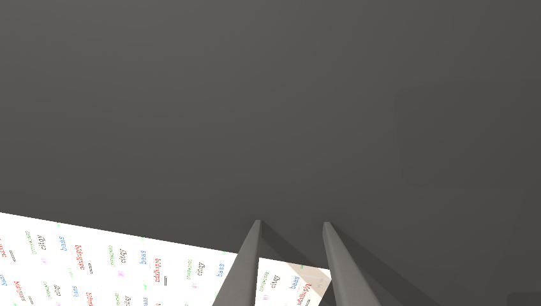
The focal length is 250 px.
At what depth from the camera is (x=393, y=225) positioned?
0.156 meters

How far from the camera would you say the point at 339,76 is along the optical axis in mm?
114

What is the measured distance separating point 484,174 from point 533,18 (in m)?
0.076

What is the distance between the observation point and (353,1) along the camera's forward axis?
0.100 metres

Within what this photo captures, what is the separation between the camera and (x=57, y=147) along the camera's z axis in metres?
0.138

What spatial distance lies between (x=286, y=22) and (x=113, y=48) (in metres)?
0.077

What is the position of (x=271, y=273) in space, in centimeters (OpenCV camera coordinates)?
(0.1, 8.7, 18.1)

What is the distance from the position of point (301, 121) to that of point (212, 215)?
0.270ft

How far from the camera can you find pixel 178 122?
128 mm

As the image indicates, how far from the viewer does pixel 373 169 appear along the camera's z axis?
0.137 meters

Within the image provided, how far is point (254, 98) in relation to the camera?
12.1 cm

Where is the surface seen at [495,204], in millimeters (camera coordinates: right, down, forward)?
(130, 30, 145)

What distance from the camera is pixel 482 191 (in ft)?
0.463

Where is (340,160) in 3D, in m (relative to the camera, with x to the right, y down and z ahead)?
(0.038, 0.004, 0.135)

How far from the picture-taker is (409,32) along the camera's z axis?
10.5cm
